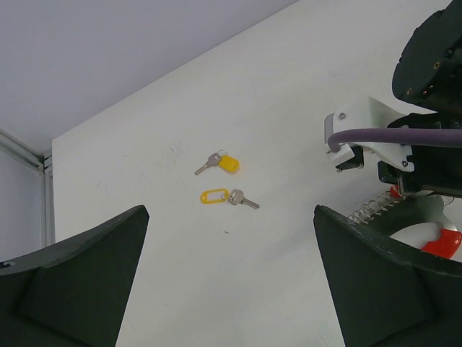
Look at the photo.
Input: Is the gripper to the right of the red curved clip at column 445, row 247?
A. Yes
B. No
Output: B. No
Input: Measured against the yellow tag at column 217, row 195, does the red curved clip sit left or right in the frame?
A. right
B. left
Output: A. right
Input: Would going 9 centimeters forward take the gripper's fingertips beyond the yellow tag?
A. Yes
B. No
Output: B. No
